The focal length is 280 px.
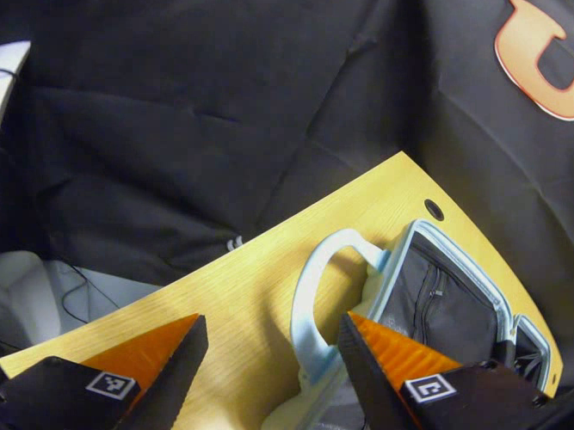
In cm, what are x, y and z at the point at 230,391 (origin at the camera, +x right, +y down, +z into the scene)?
(-3.8, 13.9, 15.0)

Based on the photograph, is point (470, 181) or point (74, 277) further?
point (74, 277)

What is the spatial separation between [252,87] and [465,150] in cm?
48.1

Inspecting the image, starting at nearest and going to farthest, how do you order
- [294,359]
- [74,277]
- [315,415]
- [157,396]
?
[157,396]
[315,415]
[294,359]
[74,277]

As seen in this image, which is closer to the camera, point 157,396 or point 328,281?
point 157,396

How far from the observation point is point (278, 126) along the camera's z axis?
615 millimetres

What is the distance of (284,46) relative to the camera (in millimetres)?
460

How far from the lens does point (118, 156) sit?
21.30 inches

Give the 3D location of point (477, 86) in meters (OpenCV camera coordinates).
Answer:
(0.397, -0.298, 0.409)

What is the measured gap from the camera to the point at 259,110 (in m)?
0.567

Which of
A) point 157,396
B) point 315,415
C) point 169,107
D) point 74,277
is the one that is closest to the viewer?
point 157,396

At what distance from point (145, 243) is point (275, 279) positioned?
2.298 feet

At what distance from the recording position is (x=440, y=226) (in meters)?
0.429

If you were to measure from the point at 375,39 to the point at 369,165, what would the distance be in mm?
355

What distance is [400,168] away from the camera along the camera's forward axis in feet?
1.643

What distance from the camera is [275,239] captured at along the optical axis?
9.85 inches

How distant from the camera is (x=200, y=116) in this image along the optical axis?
0.537m

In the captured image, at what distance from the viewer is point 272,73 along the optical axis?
1.653 feet

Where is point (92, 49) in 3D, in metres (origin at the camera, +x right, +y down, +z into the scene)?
(-0.363, -0.349, 0.324)

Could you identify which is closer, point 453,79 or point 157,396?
point 157,396

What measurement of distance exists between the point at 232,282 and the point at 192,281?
0.104ft

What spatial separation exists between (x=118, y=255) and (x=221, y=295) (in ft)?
2.439

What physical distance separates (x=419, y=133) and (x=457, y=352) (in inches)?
19.91
